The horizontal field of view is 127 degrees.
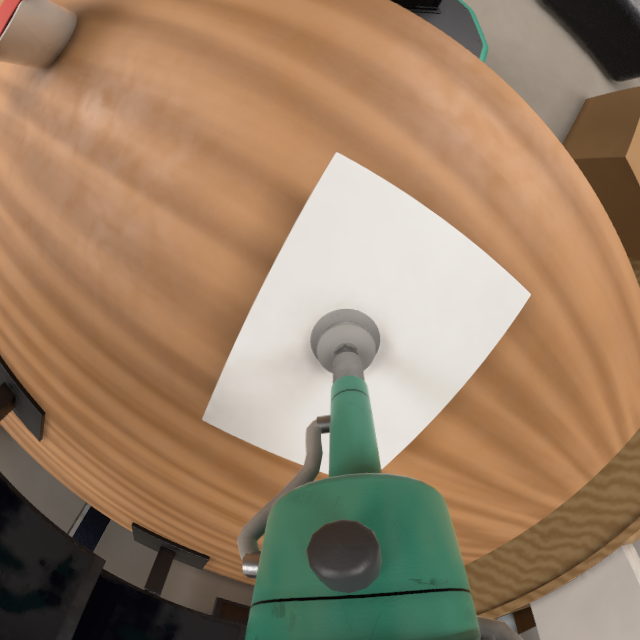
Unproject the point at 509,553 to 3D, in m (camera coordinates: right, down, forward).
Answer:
(0.745, 0.918, 0.690)

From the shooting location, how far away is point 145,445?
0.322 metres

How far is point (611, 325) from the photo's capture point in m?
0.223

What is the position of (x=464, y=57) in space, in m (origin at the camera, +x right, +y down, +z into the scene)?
(0.117, -0.213, 0.143)

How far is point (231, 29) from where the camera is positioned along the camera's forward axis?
0.142 m

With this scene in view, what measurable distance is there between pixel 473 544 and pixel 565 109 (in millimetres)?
1508

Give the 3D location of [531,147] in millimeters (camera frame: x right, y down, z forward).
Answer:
(180, -147, 168)

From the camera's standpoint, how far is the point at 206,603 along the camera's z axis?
0.593 meters

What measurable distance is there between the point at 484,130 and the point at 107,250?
0.350m

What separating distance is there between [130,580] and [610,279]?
1.337 metres

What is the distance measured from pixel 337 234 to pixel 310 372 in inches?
3.63

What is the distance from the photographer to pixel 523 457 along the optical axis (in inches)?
11.99

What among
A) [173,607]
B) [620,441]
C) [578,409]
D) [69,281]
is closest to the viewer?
[69,281]

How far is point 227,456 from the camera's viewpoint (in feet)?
1.027

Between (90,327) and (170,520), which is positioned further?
(170,520)

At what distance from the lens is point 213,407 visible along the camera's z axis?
210 mm

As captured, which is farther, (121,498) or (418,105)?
(121,498)

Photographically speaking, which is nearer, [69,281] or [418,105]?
[418,105]

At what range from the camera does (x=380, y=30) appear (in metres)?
0.141

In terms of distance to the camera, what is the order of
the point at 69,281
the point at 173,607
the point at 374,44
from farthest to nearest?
1. the point at 173,607
2. the point at 69,281
3. the point at 374,44

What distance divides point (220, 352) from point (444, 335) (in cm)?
19.1

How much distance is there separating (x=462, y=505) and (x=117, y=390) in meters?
0.517

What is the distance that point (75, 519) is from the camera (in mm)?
534
